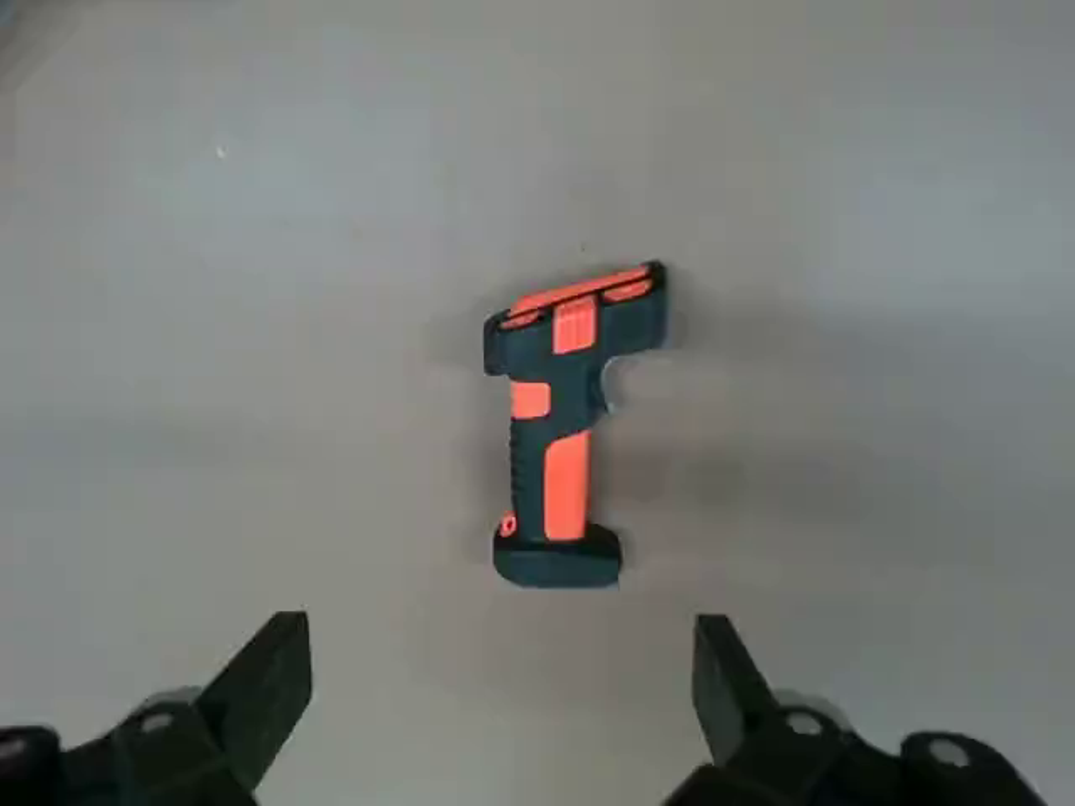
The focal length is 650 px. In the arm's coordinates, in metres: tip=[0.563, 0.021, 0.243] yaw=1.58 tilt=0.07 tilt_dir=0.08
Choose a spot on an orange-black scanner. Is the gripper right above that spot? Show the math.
Orange-black scanner: at (563, 420)
Where the gripper would land: (529, 432)
Offset right in the picture ≈ 0.018 m
Offset up in the picture ≈ 0.007 m
Picture right, in the arm's axes = (cos(yaw), sin(yaw)) = (cos(1.58), sin(1.58)) = (-0.009, 1.000)
Picture up, in the arm's axes = (-sin(yaw), cos(yaw)) = (-1.000, -0.009)
Move = offset right × picture right + offset up × picture up = 0.018 × (-0.009, 1.000) + 0.007 × (-1.000, -0.009) = (-0.007, 0.018) m
Target = tip + move = (0.563, 0.021) + (-0.007, 0.018) = (0.556, 0.039) m
Distance to move = √((-0.007)² + 0.018²) = 0.019 m
Lined up (within 0.02 m)? 0.019 < 0.02, so yes
